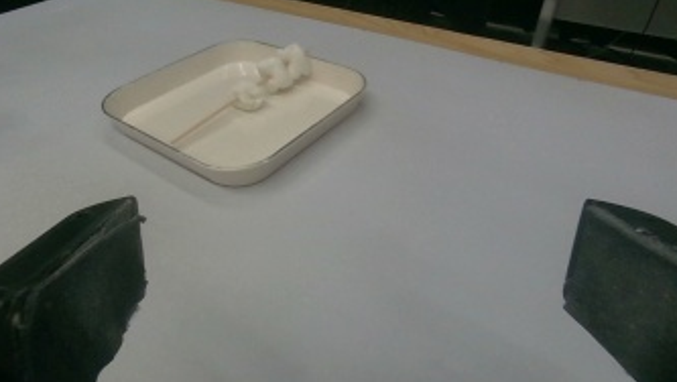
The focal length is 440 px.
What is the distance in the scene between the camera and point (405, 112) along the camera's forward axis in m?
0.326

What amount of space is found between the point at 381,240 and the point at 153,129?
0.601 feet

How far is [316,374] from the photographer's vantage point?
173 mm

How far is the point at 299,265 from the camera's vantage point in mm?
215

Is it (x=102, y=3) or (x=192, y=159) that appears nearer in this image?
(x=192, y=159)

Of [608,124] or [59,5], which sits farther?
[59,5]

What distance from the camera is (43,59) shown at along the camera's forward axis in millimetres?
398

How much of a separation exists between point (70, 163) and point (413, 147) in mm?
223

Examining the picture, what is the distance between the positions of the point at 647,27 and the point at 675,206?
1.450 meters

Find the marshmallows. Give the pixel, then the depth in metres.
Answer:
(269, 74), 0.354 metres

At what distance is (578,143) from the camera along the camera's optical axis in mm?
296

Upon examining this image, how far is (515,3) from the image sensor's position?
1.666m

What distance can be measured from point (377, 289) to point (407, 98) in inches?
7.18

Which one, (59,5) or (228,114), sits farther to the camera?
(59,5)

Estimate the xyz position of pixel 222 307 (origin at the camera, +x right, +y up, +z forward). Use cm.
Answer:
(-5.2, -5.3, 19.5)

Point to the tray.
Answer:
(183, 151)

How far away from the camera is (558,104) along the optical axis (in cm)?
33.4

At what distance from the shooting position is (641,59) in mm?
1724

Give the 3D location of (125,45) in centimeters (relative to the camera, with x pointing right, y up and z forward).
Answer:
(-21.2, 14.5, 42.4)
